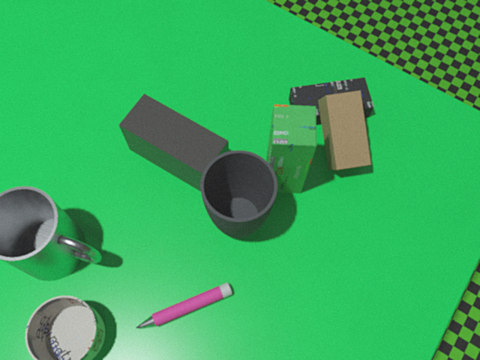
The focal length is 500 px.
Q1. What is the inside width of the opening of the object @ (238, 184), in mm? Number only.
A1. 72

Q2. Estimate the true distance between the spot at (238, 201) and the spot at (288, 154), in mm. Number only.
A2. 119

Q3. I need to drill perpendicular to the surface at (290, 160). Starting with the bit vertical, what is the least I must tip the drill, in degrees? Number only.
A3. 90

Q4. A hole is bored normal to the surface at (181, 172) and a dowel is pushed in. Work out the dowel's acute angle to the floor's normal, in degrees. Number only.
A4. 90

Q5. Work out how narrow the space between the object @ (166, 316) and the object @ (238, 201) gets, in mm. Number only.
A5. 52

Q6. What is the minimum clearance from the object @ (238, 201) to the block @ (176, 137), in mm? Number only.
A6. 10

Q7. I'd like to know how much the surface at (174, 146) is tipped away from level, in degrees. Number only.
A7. 0

